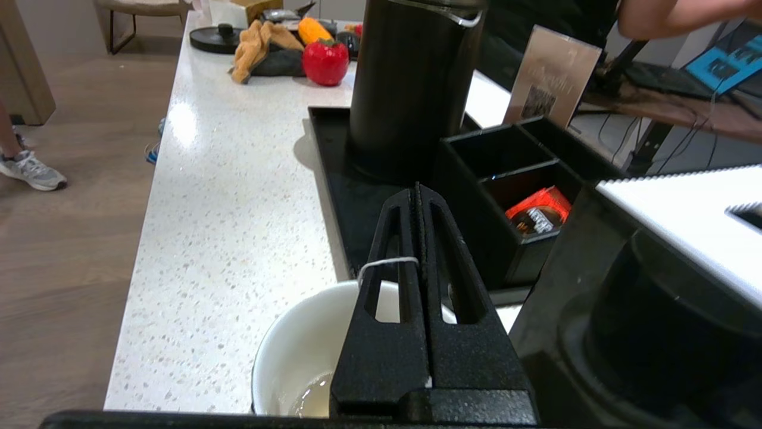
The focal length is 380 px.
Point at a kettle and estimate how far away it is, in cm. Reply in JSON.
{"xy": [421, 33], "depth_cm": 33.8}
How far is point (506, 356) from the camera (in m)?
0.071
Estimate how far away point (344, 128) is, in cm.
52.7
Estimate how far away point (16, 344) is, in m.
1.105
